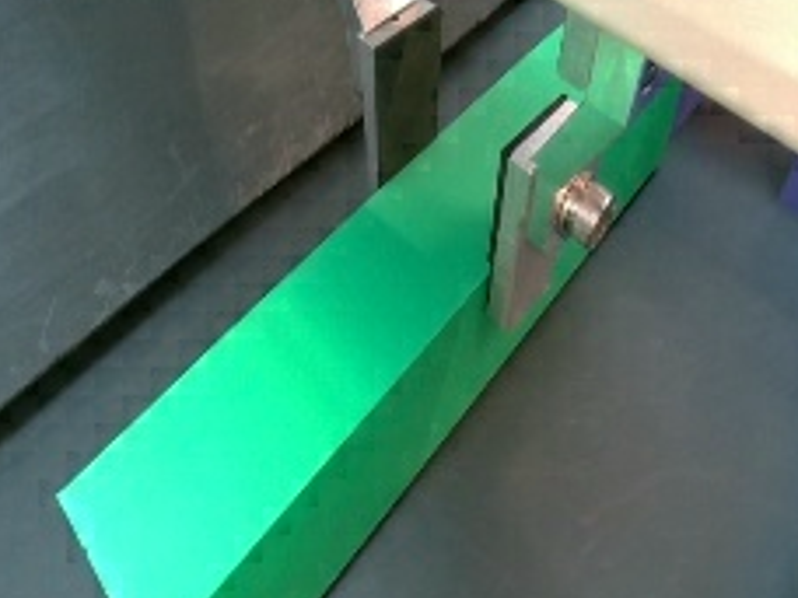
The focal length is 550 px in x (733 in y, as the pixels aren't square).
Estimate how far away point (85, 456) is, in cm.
15.9
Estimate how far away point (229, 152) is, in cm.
19.2
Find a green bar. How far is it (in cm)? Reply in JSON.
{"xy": [225, 512], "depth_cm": 10.2}
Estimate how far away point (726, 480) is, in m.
0.148
